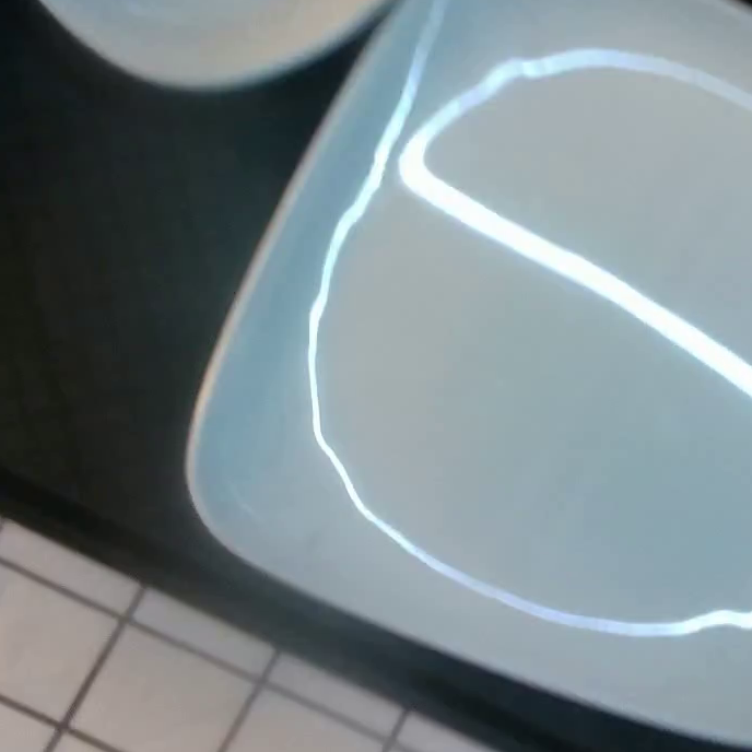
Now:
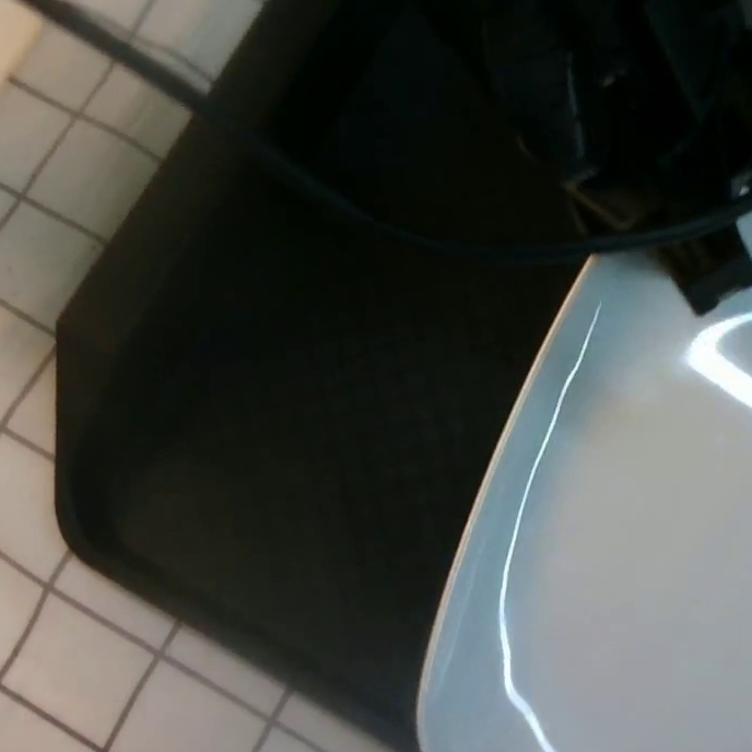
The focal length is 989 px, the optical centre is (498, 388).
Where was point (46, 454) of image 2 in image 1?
out of view
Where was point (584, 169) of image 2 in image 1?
out of view
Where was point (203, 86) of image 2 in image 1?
out of view
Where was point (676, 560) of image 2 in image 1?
[454, 376]
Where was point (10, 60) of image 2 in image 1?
out of view
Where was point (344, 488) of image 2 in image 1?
[62, 286]
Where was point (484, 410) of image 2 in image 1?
[236, 199]
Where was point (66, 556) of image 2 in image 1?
out of view
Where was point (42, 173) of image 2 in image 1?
out of view
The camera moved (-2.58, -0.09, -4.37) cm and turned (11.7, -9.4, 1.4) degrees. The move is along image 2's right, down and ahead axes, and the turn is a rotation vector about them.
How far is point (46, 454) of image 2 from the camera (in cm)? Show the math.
In image 1: out of view, so can't triangulate
Depth by eye ~ 37.8 cm
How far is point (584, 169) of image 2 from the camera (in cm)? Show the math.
In image 1: out of view, so can't triangulate
Depth by eye ~ 26.6 cm
